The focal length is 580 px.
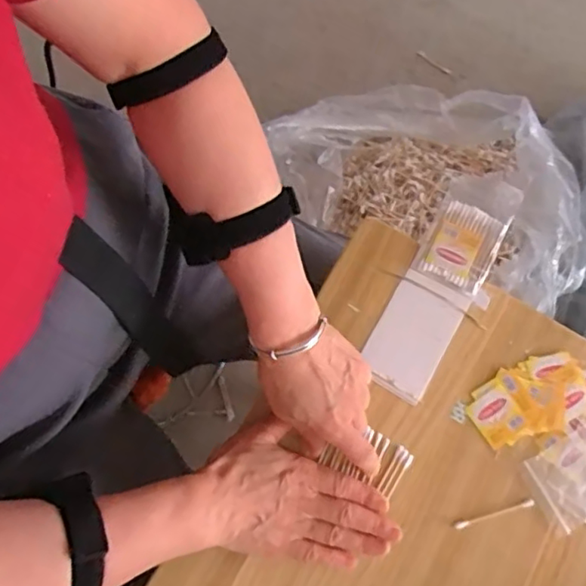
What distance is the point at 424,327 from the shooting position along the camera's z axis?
1.641 feet

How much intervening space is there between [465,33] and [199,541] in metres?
1.12

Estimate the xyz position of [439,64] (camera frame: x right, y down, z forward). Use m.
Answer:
(0.287, -0.446, 1.140)

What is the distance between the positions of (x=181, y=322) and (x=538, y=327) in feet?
1.00

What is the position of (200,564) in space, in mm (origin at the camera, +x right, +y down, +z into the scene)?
(-72, 213, 458)

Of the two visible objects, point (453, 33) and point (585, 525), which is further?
point (453, 33)

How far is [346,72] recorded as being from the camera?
1111mm

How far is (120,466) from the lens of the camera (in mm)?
464

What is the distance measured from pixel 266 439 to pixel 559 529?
0.812 feet

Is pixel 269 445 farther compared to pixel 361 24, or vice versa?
pixel 361 24

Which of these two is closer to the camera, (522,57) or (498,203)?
(498,203)

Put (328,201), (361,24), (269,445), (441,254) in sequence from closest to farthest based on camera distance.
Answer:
(269,445) → (441,254) → (328,201) → (361,24)

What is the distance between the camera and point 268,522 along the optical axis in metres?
0.44

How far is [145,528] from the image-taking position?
15.07 inches

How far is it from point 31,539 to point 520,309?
40.4cm

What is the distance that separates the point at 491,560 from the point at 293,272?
0.28 metres

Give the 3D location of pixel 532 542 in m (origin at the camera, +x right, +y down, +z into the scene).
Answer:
(0.192, 0.200, 0.468)

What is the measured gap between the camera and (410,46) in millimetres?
1130

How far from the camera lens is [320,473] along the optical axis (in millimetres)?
457

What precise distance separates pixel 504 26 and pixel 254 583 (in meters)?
1.17

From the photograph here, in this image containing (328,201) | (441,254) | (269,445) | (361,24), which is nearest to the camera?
(269,445)

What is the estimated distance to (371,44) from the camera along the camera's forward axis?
1112mm

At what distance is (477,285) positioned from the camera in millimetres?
499
